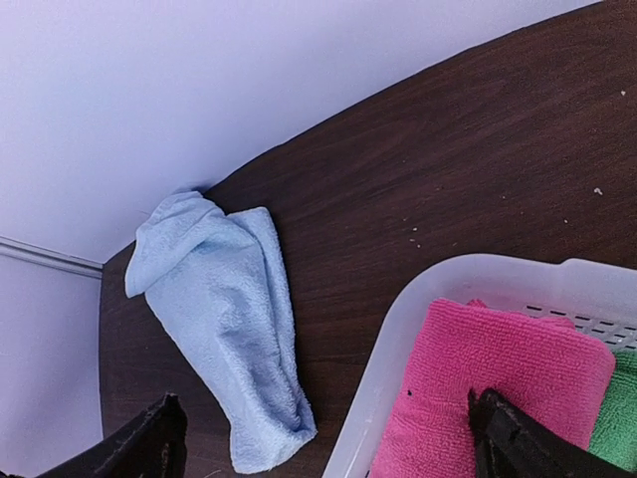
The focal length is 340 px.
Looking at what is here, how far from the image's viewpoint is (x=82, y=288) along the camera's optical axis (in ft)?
1.967

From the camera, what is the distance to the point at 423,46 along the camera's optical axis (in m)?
0.249

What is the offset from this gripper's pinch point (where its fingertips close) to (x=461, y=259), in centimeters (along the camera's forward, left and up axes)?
(2.6, -5.0, 4.6)

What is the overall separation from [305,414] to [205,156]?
0.287 m

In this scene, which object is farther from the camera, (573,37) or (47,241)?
(47,241)

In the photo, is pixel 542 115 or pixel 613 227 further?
pixel 542 115

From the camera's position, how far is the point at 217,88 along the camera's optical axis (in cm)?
27.5

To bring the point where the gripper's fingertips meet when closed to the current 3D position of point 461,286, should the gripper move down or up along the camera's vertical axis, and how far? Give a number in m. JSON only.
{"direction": "up", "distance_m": 0.037}

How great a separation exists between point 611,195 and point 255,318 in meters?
0.285

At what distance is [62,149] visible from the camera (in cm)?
30.3

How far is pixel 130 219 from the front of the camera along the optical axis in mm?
472

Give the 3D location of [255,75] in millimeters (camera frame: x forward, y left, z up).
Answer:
(268, 59, 141)

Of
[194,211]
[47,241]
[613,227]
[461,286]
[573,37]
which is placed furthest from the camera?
[47,241]

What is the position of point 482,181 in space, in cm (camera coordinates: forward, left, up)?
(22.1, -11.4, 3.9)

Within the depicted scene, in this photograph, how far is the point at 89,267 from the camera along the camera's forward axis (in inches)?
24.06

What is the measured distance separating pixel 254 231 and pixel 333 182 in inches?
3.50

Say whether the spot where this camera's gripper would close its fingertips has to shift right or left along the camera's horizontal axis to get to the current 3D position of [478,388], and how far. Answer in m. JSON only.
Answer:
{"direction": "right", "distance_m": 0.042}

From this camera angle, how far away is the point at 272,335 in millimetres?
268

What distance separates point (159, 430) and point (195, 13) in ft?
0.846

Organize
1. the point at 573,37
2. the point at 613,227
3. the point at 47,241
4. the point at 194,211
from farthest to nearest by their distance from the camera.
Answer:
the point at 47,241
the point at 194,211
the point at 573,37
the point at 613,227

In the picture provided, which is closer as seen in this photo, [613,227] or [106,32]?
[613,227]

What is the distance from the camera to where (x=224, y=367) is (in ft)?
0.929

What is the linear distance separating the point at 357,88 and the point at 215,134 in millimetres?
154

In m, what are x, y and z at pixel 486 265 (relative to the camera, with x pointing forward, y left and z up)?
(0.112, -0.059, -0.010)

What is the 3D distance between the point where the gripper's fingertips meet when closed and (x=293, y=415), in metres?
0.160

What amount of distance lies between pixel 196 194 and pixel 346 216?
0.685 feet

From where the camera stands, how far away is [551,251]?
182mm
